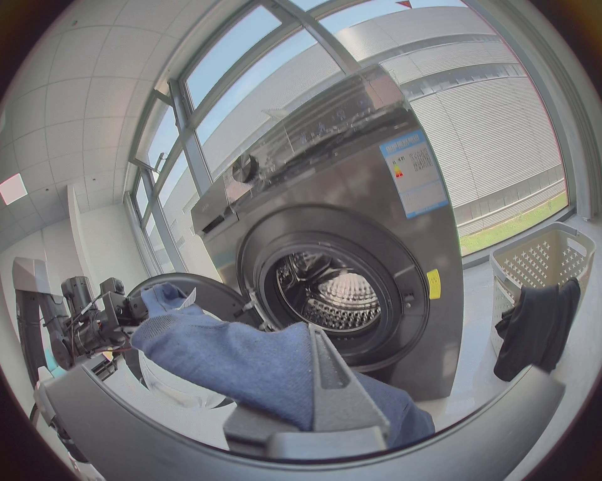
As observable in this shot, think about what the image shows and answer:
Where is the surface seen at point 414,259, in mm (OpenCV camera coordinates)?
(176, 30, 224)

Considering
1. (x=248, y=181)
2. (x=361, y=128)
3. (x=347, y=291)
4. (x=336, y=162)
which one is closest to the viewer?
(x=361, y=128)

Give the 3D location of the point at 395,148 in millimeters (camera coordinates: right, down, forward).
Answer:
(129, -126, 187)

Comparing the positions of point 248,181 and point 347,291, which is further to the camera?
point 347,291

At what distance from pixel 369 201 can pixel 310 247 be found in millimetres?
133

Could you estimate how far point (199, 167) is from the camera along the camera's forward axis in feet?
4.406

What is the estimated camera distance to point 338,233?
0.276 metres

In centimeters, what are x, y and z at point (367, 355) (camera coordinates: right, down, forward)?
(16.0, 28.3, 33.1)

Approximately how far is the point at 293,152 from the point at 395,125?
0.159 m

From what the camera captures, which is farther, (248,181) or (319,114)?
(248,181)

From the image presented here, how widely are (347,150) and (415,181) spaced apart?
10.7 centimetres

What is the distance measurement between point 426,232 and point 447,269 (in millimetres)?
75

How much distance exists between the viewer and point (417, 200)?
19.7cm

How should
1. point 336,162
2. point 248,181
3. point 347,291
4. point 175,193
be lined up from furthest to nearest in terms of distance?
point 175,193, point 347,291, point 248,181, point 336,162

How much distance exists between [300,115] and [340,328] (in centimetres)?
54.0

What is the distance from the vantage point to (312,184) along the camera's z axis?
0.257 meters

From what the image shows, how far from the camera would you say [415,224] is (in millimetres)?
208

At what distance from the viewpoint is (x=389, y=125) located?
0.582 ft

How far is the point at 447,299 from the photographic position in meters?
0.212

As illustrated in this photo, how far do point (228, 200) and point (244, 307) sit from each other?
0.283 meters

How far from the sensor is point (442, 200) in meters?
0.181

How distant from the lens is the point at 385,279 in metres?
0.263
